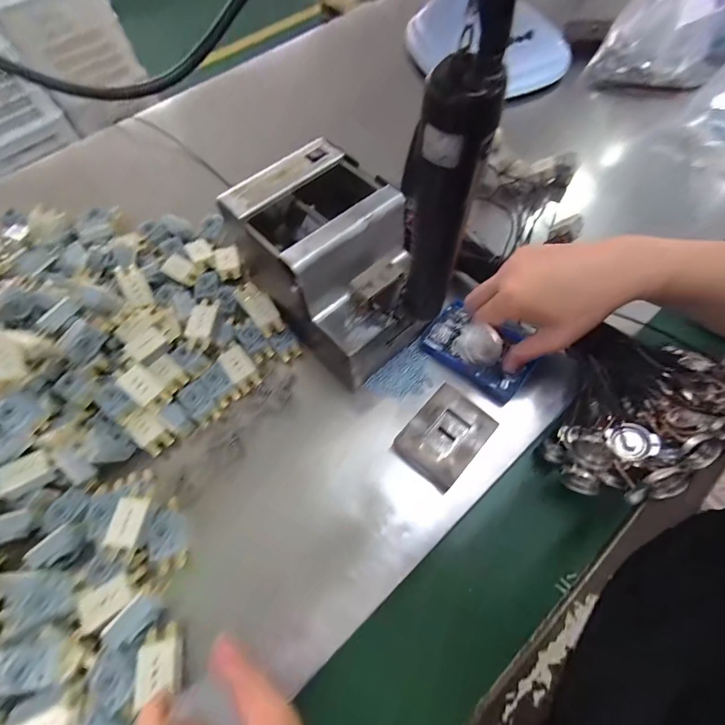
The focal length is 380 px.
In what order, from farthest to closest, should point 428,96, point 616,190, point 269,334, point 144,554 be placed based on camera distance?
point 616,190
point 269,334
point 144,554
point 428,96

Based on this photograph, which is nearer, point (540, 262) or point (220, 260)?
point (540, 262)

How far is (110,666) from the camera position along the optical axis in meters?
0.286

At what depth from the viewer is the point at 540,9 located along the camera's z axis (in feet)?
1.785

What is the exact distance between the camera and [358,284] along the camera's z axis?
33.3cm

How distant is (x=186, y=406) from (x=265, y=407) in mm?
79

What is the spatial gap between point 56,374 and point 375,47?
1.495ft

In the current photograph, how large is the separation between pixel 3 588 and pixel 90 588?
0.234 ft

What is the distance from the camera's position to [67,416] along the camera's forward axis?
37.2cm

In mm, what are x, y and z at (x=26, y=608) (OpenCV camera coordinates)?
(-267, 195, 298)

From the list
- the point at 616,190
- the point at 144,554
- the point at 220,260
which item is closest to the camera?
the point at 144,554

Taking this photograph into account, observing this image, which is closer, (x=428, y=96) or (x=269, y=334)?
(x=428, y=96)

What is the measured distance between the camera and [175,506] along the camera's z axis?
1.149 feet

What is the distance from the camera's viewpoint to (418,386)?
0.398m

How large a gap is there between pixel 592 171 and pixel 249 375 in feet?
2.564

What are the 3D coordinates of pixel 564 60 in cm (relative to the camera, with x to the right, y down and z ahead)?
(34.9, -52.1, 64.8)

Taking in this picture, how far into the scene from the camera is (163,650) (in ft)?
0.940

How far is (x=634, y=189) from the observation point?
0.821 m

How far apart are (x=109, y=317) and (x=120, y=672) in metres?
0.317

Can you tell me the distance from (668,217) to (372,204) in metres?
0.997

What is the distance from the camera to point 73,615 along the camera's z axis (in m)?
0.303

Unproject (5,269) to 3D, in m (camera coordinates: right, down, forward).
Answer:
(-0.410, -0.108, 0.432)

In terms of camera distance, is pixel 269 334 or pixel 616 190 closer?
pixel 269 334
